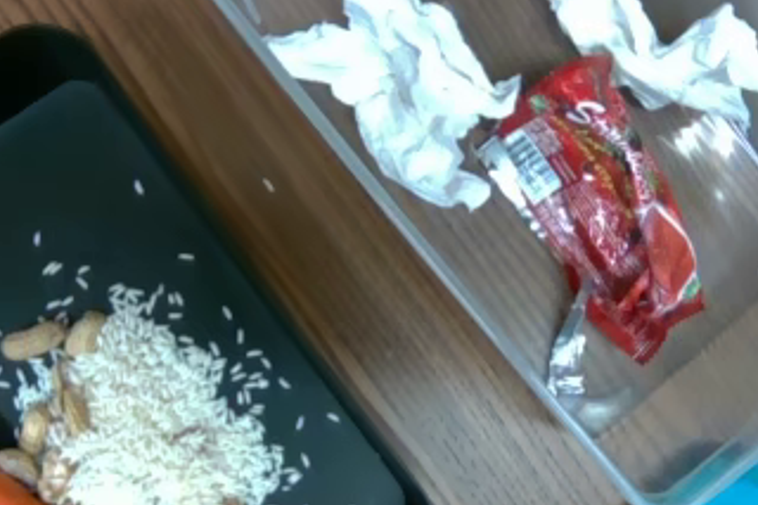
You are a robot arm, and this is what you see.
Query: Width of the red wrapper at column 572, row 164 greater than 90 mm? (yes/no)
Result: No.
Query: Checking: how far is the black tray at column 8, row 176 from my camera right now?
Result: 330 mm.
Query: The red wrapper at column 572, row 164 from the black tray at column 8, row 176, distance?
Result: 246 mm.
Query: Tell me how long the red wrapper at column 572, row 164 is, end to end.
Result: 123 mm.
